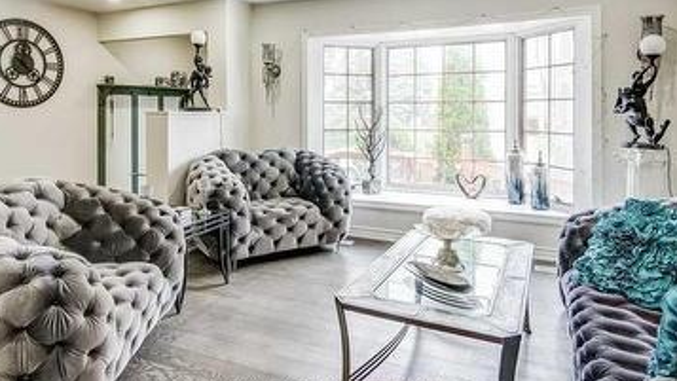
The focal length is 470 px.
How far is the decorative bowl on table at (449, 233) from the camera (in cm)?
214.9
